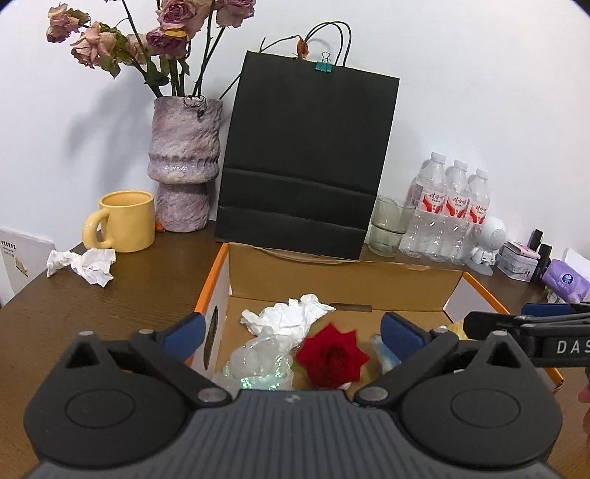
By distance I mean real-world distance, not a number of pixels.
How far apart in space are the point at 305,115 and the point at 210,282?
0.303 meters

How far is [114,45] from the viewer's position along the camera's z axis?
25.3cm

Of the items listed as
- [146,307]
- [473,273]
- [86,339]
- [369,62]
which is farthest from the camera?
[473,273]

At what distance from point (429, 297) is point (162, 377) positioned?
370 mm

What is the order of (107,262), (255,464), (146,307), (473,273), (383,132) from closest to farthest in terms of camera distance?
(255,464), (146,307), (107,262), (383,132), (473,273)

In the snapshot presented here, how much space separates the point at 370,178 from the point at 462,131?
29.7 centimetres

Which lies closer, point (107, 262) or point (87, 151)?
point (107, 262)

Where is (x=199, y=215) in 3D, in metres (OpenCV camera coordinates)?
(-0.173, -0.059, 0.482)

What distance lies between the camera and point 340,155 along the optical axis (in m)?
0.414

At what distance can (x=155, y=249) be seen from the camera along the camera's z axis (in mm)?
405

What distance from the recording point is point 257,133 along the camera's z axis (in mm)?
404

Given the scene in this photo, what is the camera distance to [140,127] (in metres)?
0.492

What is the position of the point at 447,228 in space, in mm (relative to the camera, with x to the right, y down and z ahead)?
(331, -42, 532)

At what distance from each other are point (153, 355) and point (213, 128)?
1.405 ft

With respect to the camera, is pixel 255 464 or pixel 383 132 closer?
pixel 255 464

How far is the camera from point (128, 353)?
0.257 ft

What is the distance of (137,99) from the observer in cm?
46.7

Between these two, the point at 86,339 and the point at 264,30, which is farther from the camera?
the point at 264,30

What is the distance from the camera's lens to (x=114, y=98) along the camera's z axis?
461mm

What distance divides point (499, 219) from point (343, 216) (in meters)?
0.414

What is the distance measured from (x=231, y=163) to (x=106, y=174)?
0.368m

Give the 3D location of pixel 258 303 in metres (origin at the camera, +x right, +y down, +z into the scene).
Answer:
(-0.043, 0.067, 0.327)

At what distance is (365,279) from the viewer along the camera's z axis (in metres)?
0.333
